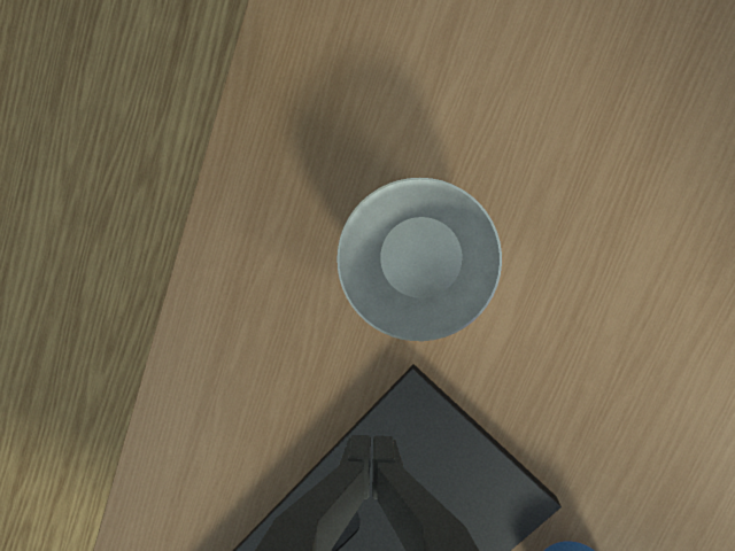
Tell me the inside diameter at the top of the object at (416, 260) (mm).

79

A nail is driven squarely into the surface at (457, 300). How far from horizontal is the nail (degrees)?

31

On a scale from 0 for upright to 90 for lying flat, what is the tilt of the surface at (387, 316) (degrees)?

22

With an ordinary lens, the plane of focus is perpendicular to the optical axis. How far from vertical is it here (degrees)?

79

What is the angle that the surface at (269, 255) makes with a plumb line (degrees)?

90

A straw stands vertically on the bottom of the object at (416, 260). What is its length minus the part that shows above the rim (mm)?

37

